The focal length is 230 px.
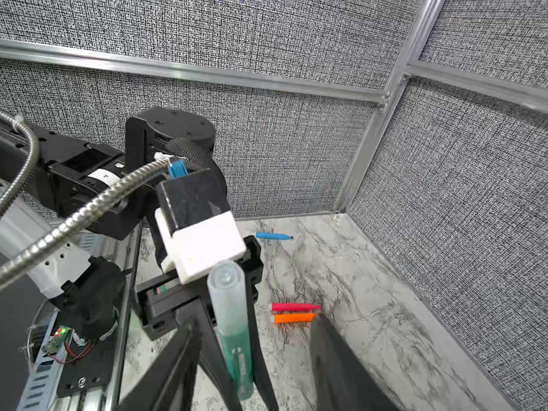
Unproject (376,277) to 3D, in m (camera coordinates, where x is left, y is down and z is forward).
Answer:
(-0.284, 0.187, 0.674)

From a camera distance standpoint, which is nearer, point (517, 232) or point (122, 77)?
point (122, 77)

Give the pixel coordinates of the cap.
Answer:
(227, 292)

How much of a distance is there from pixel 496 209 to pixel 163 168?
697 millimetres

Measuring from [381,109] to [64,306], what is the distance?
0.88m

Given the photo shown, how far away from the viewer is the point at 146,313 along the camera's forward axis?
151 mm

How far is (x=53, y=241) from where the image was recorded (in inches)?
3.68

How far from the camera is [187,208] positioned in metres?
0.10

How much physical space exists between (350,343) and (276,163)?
0.49 metres

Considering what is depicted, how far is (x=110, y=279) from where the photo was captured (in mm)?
362

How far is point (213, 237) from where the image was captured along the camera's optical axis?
10.0 cm

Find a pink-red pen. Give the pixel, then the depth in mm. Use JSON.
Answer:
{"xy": [294, 307], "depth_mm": 534}

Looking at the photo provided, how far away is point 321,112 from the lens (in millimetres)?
698

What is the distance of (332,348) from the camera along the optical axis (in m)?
0.08

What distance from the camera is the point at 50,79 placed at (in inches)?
17.09

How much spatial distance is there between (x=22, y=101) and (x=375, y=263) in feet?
3.12

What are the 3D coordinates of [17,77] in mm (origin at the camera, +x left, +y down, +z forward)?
(513, -238, 414)

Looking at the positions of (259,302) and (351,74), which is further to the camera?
(351,74)

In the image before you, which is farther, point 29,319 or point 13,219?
point 29,319
